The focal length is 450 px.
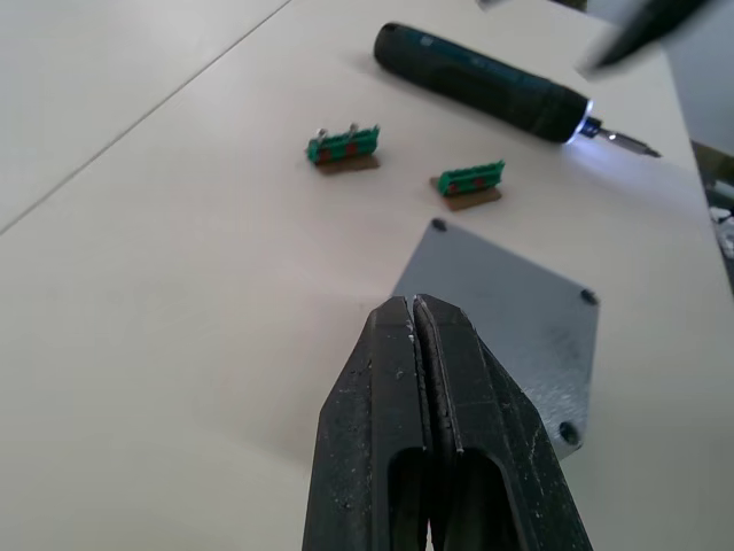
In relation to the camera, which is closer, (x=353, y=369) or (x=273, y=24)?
(x=353, y=369)

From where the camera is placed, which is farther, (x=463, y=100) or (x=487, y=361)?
(x=463, y=100)

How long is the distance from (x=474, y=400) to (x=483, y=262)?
12.9 centimetres

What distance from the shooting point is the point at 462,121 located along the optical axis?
0.329 metres

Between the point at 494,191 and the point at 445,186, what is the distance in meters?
0.041

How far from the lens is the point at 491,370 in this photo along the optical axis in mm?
69

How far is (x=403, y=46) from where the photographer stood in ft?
1.067

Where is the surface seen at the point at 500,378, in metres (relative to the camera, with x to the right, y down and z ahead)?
(0.020, 0.016, 0.068)

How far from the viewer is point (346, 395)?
6.8 centimetres

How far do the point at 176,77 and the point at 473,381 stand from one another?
12.05 inches

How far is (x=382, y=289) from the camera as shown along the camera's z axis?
217mm

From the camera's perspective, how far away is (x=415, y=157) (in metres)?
0.293

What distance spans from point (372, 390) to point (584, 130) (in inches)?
13.37

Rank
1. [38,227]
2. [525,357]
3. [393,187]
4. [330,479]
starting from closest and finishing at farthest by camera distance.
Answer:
[330,479] < [525,357] < [38,227] < [393,187]

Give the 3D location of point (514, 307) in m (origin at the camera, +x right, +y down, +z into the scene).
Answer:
(0.057, 0.013, 0.176)

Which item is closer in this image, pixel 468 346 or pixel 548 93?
pixel 468 346

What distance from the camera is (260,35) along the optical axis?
0.345 m

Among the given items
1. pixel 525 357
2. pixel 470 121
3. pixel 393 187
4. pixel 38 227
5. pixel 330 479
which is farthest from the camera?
pixel 470 121

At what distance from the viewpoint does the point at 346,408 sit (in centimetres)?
6.5

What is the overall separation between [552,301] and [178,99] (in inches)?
9.72

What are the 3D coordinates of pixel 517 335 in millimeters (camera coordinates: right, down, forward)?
(56, 23, 168)

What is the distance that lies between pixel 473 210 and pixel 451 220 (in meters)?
0.020

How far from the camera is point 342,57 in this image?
13.70 inches
